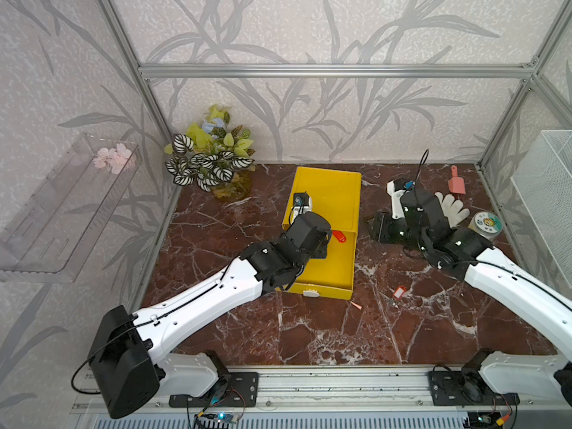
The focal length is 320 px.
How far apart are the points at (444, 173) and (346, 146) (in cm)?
38.5
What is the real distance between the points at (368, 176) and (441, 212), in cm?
62.2
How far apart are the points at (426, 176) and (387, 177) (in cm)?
14.6
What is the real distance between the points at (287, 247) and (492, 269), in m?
0.340
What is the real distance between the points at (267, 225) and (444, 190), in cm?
63.9
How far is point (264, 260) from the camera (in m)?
0.535
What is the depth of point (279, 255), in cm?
56.5
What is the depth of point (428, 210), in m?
0.560
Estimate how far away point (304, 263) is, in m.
0.612
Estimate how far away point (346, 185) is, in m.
0.876
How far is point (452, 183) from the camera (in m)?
1.142
